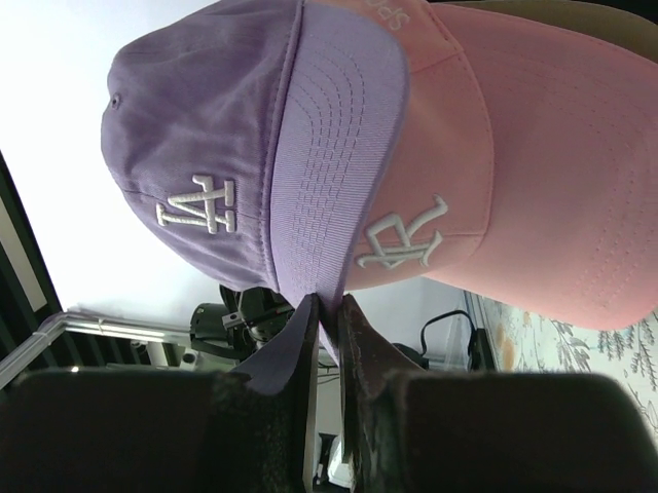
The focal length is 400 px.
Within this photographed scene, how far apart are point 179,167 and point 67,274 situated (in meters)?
0.935

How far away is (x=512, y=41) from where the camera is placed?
0.166 meters

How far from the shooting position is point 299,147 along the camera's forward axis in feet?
0.502

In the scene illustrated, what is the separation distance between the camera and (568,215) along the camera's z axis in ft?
0.545

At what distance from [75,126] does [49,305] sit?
2.019 meters

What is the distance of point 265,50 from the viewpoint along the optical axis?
163 millimetres

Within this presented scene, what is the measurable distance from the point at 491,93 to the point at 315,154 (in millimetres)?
82

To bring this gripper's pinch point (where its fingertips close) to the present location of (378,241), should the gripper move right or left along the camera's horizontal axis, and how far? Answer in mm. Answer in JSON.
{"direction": "right", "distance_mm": 23}

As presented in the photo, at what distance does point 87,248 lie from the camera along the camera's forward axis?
0.869m

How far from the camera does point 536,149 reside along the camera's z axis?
0.164 meters

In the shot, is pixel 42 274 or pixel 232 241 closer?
pixel 232 241

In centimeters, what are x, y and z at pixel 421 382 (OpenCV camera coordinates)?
(0.7, 1.1, 3.4)

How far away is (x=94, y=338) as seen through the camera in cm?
266.5

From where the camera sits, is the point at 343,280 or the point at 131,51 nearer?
the point at 343,280

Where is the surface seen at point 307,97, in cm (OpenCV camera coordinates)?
(-0.9, -5.8, 15.1)

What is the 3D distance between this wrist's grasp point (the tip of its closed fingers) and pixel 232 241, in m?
0.059

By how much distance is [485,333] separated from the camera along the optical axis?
20.33 inches

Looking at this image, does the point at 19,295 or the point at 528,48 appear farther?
the point at 19,295

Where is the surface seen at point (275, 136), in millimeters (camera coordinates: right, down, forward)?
(-23, -46, 160)

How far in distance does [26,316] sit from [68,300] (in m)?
1.549

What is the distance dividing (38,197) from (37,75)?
258mm

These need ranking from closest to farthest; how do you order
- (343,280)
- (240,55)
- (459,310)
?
(343,280)
(240,55)
(459,310)

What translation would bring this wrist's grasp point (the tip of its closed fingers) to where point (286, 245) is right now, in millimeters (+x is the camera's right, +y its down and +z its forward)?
(-18, -21, 11)

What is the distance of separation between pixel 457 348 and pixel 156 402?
2.431ft

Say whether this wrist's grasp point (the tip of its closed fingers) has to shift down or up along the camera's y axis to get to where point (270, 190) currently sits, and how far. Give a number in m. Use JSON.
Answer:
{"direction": "up", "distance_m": 0.044}

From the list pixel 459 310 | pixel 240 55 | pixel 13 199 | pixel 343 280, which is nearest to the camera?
pixel 343 280

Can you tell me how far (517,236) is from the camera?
181mm
